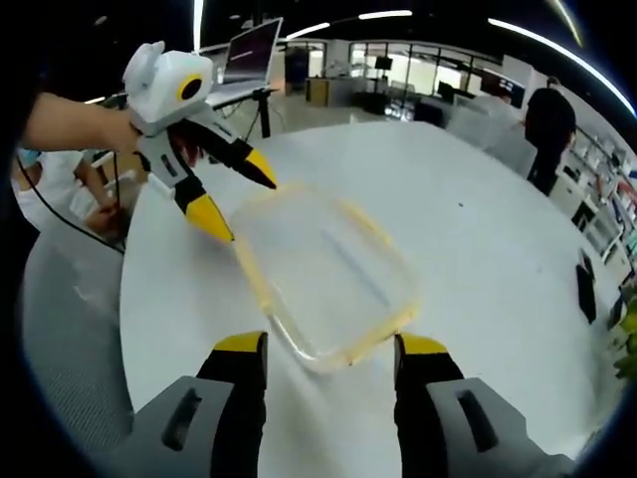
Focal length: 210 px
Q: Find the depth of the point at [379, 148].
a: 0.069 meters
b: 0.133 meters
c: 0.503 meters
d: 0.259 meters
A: c
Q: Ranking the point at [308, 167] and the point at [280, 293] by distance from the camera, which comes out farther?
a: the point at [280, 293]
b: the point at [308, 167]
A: b
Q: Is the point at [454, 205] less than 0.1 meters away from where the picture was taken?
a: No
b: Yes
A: a
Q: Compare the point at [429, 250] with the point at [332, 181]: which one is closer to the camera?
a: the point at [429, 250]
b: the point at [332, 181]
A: a
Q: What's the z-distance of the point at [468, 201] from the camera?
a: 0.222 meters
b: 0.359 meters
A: b
